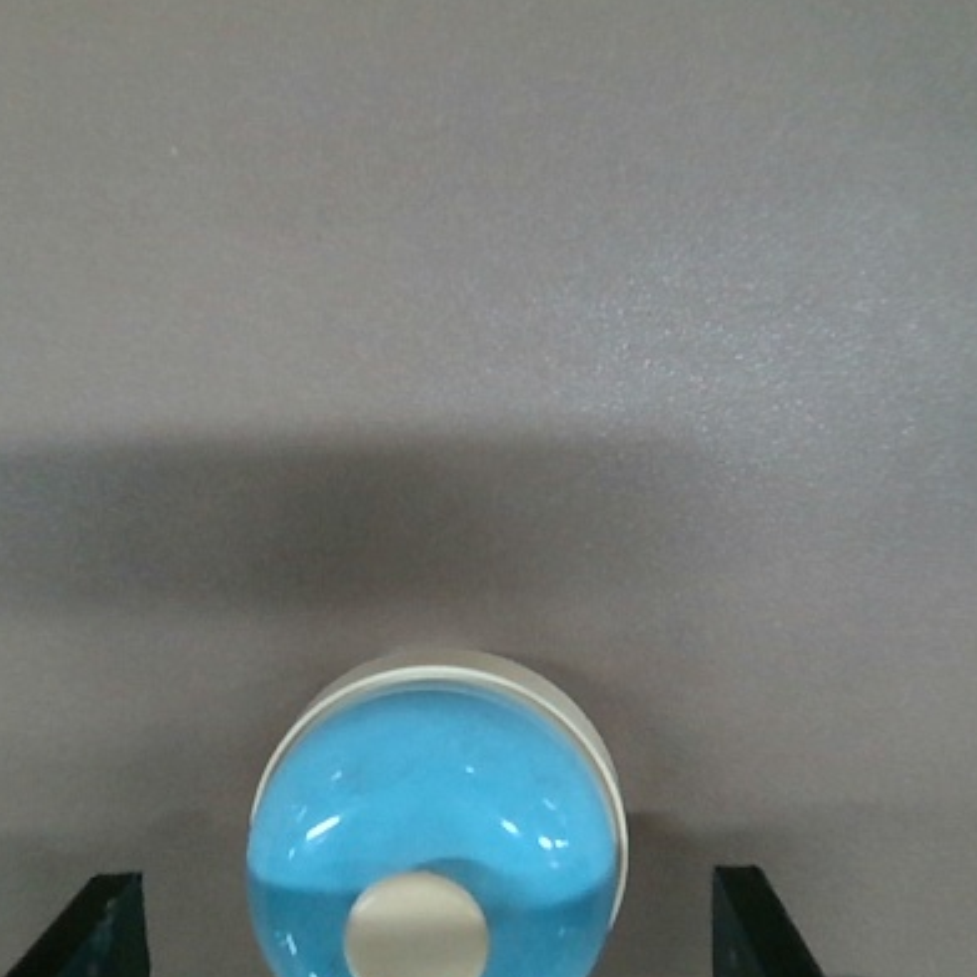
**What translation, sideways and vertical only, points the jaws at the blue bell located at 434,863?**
right 0.003 m, up 0.018 m

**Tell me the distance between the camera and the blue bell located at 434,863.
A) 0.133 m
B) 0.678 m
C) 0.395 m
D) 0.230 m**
A) 0.133 m

